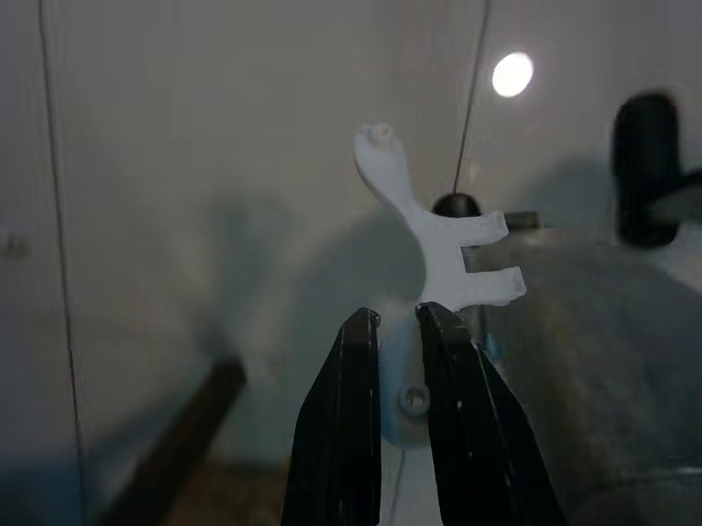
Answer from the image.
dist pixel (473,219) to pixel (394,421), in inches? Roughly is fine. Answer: 3 inches
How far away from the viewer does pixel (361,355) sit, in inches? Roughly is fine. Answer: 3 inches
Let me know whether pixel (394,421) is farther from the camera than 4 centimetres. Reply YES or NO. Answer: YES
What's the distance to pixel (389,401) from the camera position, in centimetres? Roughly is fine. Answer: 9 centimetres
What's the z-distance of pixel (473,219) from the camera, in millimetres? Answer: 135 millimetres
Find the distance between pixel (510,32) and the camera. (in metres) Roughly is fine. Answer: 0.54 metres
